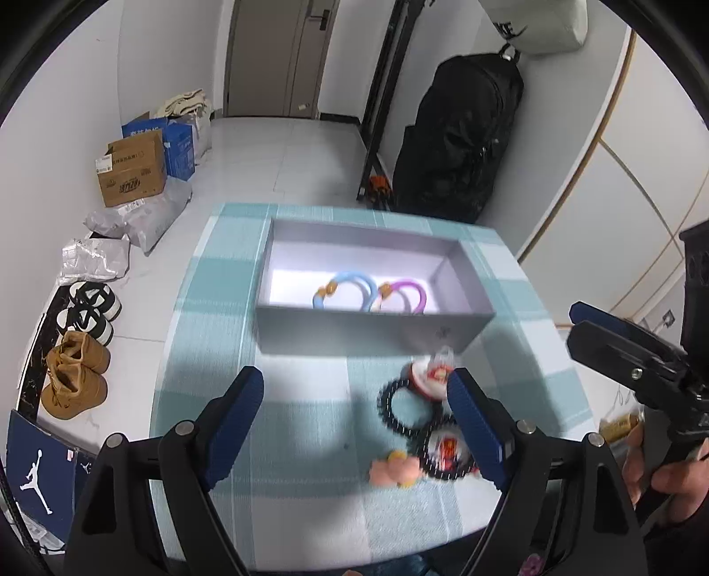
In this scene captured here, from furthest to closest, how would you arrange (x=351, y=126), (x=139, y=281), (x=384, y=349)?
(x=351, y=126), (x=139, y=281), (x=384, y=349)

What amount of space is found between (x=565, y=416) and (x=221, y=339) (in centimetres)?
35.4

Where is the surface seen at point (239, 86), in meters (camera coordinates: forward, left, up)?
(1.660, 0.986, 1.870)

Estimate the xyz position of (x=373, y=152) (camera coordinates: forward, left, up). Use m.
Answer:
(1.017, -0.084, 0.626)

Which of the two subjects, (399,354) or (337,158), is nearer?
(399,354)

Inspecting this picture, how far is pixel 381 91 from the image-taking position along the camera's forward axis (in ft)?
5.274

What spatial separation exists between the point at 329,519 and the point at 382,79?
7.638 ft

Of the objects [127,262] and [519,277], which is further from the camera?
[127,262]

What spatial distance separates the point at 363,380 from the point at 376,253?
12.2cm

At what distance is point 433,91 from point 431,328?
56.9 cm

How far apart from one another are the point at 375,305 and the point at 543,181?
0.418 meters

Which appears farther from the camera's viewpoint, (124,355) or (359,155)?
(359,155)

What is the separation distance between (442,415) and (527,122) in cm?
56.2

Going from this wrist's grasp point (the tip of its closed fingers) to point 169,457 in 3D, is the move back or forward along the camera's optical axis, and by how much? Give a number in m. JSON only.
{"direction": "back", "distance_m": 0.079}

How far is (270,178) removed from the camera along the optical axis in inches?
47.70

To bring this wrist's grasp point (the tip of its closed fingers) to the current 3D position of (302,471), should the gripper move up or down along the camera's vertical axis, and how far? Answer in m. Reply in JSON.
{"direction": "down", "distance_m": 0.079}

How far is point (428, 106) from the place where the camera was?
0.483 meters

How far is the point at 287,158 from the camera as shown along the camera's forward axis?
4.571 ft

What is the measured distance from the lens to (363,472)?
6.44 inches

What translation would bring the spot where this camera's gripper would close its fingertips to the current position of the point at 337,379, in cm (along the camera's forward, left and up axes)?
(7.8, 1.2, -2.5)

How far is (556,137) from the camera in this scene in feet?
1.050

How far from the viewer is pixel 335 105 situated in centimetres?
195.8

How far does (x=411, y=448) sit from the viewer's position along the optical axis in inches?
7.10

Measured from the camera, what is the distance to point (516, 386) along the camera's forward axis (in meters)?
0.231

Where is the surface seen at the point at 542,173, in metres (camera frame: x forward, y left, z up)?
(0.377, -0.351, 0.240)

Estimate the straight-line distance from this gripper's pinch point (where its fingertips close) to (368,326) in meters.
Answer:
0.061

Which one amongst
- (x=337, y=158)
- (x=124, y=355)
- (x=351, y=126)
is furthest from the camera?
(x=351, y=126)
